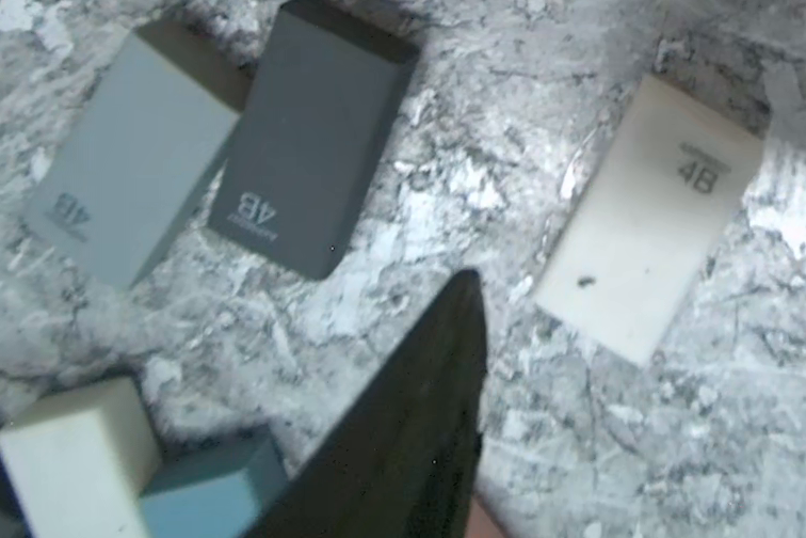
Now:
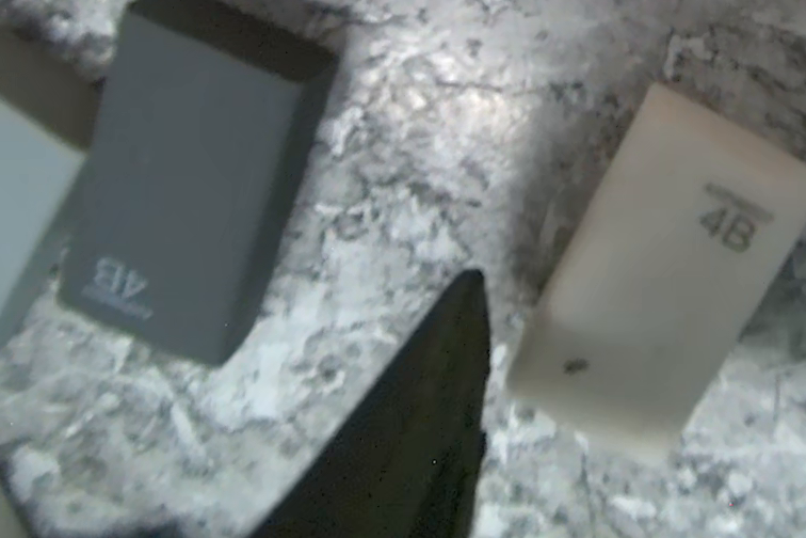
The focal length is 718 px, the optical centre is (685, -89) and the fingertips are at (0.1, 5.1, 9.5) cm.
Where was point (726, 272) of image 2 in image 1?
[696, 211]
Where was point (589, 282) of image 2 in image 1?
[596, 222]
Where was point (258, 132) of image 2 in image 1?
[364, 103]
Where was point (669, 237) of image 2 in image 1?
[656, 187]
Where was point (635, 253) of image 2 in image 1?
[631, 200]
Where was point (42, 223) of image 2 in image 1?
[203, 167]
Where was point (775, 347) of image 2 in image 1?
[735, 281]
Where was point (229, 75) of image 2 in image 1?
[351, 58]
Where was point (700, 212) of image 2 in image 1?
[678, 165]
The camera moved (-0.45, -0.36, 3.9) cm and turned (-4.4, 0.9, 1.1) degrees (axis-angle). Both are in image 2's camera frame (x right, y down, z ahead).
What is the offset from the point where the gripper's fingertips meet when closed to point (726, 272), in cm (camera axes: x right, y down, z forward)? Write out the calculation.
In image 1: (696, 211)
Lens distortion: small
Without the rotation = (696, 211) rotated by (4.4, -0.9, -1.1) degrees = (690, 148)
Parallax in y = 148 - 272 = -124 px
Pixels from centre = 148 - (-89) = 237 px
Depth = (focal length * move down - pixels from centre * move ahead) / parallax = (718 * (-0.36) - 237 * 3.9) / (-124) = (-258.48 - 924.3) / (-124) = -1182.78 / (-124) = 9.5 cm
Right of the camera ~ 0.5 cm
Down from the camera ~ 4.5 cm
From the fingertips = (right, down, depth) - fingertips = (0.5, 4.5, 9.5) - (0.1, 5.1, 9.5) = (0.4, -0.6, 0.0) cm
Between the fingers? yes
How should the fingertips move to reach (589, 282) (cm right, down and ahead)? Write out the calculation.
In image 1: (596, 222)
Lens distortion: small
Without the rotation = (596, 222) rotated by (4.4, -0.9, -1.1) degrees = (593, 161)
Parallax in y = 161 - 282 = -121 px
Pixels from centre = 161 - (-89) = 250 px
Depth = (focal length * move down - pixels from centre * move ahead) / parallax = (718 * (-0.36) - 250 * 3.9) / (-121) = (-258.48 - 975) / (-121) = -1233.48 / (-121) = 10.2 cm
Right of the camera ~ -1.4 cm
Down from the camera ~ 4.9 cm
From the fingertips = (right, down, depth) - fingertips = (-1.4, 4.9, 10.2) - (0.1, 5.1, 9.5) = (-1.5, -0.2, 0.7) cm
Between the fingers? maybe
